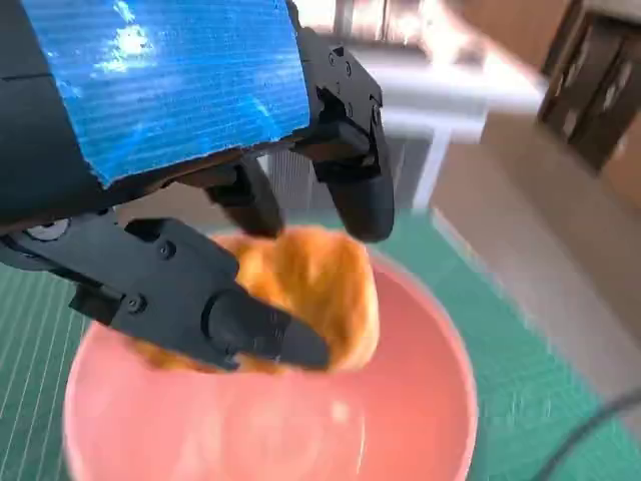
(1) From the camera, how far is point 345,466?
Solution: Roughly 0.24 metres.
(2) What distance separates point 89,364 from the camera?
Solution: Roughly 0.17 metres.
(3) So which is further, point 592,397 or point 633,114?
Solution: Point 633,114.
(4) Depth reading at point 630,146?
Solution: Roughly 1.99 metres.
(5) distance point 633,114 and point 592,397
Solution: Roughly 2.34 metres.
